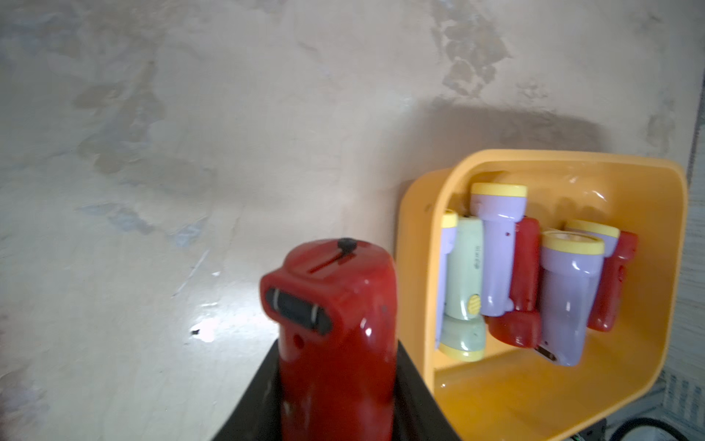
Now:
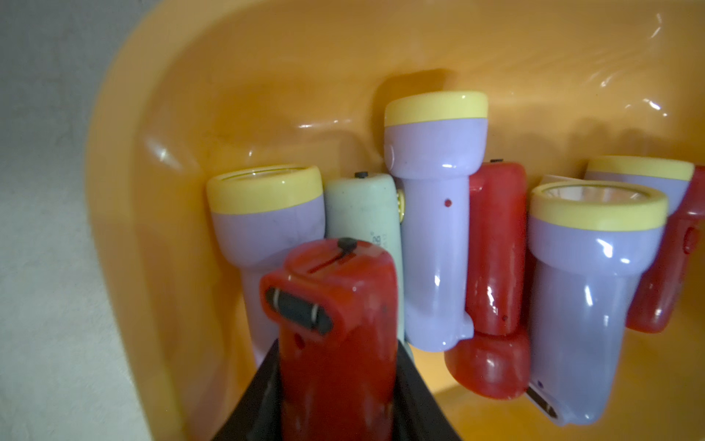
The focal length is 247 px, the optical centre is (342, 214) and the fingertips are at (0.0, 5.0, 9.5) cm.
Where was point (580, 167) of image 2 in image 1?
[562, 224]
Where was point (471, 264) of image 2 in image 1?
[514, 269]
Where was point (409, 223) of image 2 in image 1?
[487, 242]
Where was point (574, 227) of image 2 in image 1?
[562, 251]
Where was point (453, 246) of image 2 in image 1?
[506, 257]
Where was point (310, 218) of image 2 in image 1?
[450, 234]
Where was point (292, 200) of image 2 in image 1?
[446, 225]
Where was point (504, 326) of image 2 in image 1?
[528, 305]
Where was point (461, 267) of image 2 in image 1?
[508, 270]
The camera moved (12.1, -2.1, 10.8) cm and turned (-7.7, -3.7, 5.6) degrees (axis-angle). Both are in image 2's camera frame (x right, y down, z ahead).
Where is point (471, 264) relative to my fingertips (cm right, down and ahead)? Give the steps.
Match in image 1: (514, 269)
Lens distortion: small
With the camera's turn undone = (514, 269) rotated by (7.7, 3.7, -5.6) degrees = (539, 219)
Parallax in x = 539 - 471 = 68 px
Pixels from centre = 539 - 342 = 197 px
Depth = (focal length · move right - pixels from centre · move ahead) / parallax = (247 · 12.1 - 197 · 10.8) / 68 = (2988.7 - 2127.6) / 68 = 861.1 / 68 = 12.7 cm
Right of the camera ≈ 6.7 cm
Down from the camera ≈ 2.4 cm
From the fingertips = (right, down, depth) - fingertips = (6.7, 2.4, 12.7) - (0.0, 5.0, 9.5) = (6.7, -2.6, 3.2) cm
Between the fingers? no
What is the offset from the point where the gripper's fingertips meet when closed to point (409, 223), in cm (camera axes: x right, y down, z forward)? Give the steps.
Match in image 1: (487, 242)
Lens distortion: small
With the camera's turn undone = (487, 242) rotated by (7.7, 3.7, -5.6) degrees = (509, 194)
Parallax in x = 509 - 409 = 100 px
Pixels from centre = 509 - 342 = 167 px
Depth = (focal length · move right - pixels from centre · move ahead) / parallax = (247 · 12.1 - 167 · 10.8) / 100 = (2988.7 - 1803.6) / 100 = 1185.1 / 100 = 11.9 cm
Right of the camera = (x - centre x) · depth / focal length = (409 - 342) · 11.9 / 247 = 3.2 cm
Down from the camera = (y - centre y) · depth / focal length = (223 - 214) · 11.9 / 247 = 0.4 cm
From the fingertips = (right, down, depth) - fingertips = (3.2, 0.4, 11.9) - (0.0, 5.0, 9.5) = (3.2, -4.6, 2.4) cm
Between the fingers? no
